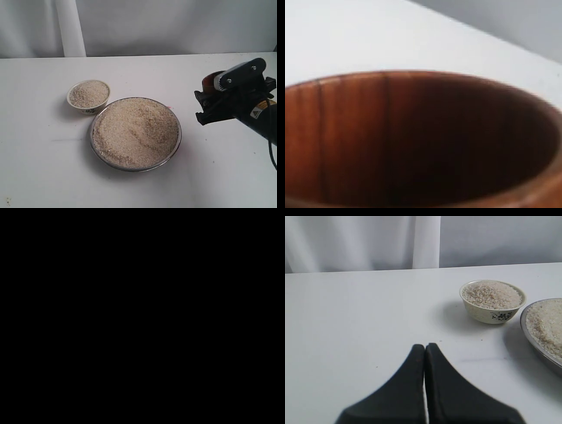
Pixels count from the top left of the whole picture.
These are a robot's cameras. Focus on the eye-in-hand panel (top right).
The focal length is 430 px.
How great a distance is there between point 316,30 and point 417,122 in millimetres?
311

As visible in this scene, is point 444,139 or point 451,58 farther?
point 451,58

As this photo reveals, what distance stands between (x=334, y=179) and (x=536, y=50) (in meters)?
0.46

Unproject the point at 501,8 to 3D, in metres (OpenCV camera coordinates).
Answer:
(0.095, -0.117, 0.528)

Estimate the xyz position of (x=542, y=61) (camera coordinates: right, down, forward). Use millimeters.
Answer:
(137, -50, 508)

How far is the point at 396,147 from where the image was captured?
128 millimetres

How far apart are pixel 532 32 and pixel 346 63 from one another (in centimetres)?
25.3

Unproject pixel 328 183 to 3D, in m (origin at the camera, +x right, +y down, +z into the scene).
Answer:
(-0.027, 0.023, 0.122)

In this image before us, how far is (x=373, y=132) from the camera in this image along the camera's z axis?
0.12 metres

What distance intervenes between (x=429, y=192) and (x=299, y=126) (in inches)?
1.75

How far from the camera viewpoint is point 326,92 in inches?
4.60

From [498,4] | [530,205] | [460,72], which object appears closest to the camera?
[530,205]

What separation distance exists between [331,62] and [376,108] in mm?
272

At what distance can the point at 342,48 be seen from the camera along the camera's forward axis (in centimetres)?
40.5

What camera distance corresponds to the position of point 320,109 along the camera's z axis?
0.12m

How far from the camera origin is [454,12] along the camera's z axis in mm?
553

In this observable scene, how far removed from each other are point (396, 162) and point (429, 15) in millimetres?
391

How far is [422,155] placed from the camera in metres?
0.13

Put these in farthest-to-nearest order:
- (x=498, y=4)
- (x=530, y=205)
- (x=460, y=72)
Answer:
(x=498, y=4) → (x=460, y=72) → (x=530, y=205)

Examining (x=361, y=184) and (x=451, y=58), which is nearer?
(x=361, y=184)

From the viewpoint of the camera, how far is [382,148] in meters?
0.13

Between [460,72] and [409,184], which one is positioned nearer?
[409,184]

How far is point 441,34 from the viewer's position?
0.48 metres
